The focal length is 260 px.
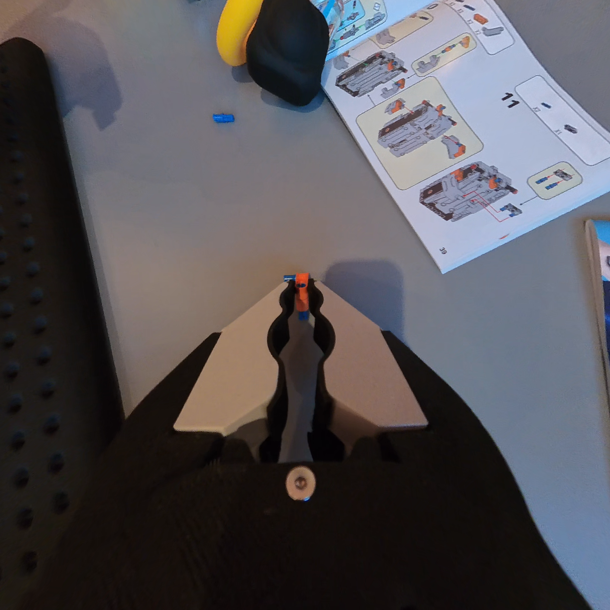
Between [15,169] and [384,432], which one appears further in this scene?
[15,169]

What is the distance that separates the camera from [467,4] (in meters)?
0.177

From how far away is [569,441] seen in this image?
0.125 m

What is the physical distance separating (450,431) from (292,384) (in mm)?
102

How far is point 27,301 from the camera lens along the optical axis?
6.85 inches

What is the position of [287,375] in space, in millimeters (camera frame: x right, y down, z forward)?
(-11, 43, 156)

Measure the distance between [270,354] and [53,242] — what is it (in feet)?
0.679

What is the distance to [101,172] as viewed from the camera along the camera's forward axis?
8.50 inches

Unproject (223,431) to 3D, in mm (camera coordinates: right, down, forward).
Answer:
(-20, 31, 63)

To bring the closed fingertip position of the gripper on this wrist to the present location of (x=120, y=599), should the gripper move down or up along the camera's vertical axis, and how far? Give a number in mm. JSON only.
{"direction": "down", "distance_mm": 57}

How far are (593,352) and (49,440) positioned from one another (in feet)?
0.995

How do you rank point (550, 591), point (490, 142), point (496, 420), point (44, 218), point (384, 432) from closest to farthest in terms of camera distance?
1. point (550, 591)
2. point (384, 432)
3. point (496, 420)
4. point (490, 142)
5. point (44, 218)

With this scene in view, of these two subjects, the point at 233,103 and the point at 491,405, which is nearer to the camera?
the point at 491,405

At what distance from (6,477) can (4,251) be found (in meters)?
0.152

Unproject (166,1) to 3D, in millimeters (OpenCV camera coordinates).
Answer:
(-135, -294, 248)

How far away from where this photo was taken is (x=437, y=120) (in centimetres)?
17.1

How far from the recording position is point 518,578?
3.9cm

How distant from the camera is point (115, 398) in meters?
0.168

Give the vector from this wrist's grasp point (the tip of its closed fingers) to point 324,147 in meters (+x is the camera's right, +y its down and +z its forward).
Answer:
(0.015, -0.101, 0.032)

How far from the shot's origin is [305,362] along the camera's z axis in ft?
0.511

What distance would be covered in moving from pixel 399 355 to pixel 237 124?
21.6 centimetres

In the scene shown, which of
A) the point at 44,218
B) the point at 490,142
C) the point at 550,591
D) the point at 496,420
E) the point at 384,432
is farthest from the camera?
the point at 44,218

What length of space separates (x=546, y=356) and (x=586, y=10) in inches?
9.30

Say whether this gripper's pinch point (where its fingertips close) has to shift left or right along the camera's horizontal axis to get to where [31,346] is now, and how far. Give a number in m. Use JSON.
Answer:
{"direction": "left", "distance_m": 0.176}

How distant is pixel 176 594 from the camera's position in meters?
0.038

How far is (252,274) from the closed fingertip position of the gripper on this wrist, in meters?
0.040

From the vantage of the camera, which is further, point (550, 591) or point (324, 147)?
point (324, 147)
